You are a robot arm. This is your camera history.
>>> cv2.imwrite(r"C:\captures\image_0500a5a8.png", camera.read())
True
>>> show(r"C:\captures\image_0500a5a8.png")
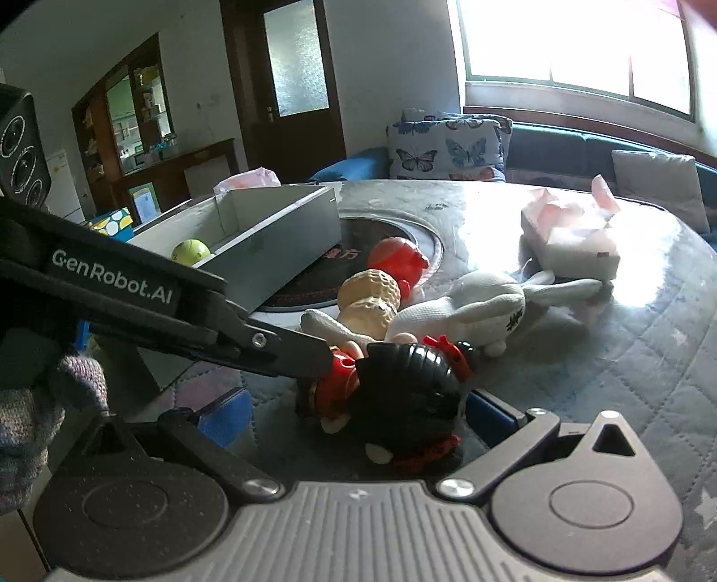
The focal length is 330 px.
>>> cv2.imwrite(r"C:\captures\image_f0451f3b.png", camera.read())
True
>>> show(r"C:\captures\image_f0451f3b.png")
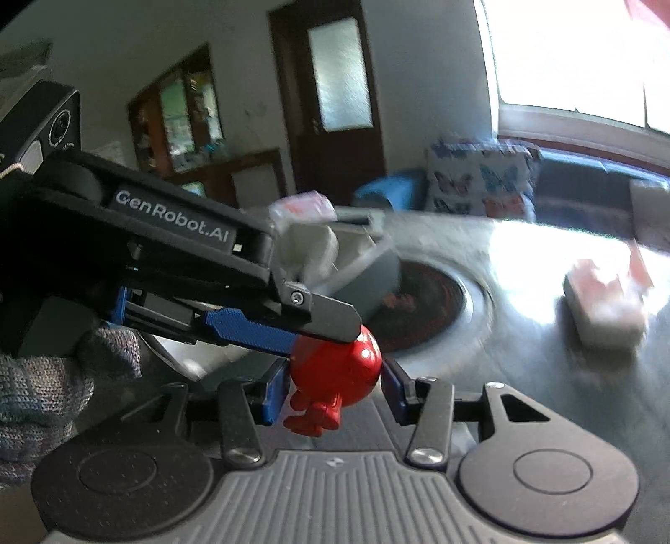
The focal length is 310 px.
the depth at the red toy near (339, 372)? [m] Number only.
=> 0.13
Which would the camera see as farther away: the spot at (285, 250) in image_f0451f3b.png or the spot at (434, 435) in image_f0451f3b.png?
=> spot at (285, 250) in image_f0451f3b.png
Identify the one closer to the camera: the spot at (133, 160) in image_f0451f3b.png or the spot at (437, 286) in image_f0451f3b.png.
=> spot at (437, 286) in image_f0451f3b.png
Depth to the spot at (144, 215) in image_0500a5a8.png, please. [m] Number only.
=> 3.12
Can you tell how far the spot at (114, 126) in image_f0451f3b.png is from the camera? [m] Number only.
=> 3.15
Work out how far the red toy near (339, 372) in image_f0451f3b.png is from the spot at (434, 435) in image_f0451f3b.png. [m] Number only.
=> 0.06
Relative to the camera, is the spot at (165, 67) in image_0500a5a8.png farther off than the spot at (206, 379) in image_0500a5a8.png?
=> yep
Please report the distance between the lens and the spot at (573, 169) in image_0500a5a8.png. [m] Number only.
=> 1.40
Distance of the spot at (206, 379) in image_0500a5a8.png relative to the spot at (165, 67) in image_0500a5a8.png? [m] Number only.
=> 3.24
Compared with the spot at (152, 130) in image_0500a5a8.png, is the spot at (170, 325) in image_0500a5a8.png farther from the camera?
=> nope
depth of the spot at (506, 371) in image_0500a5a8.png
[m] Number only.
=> 0.20
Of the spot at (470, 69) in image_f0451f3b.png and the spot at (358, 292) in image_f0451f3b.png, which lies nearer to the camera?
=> spot at (358, 292) in image_f0451f3b.png
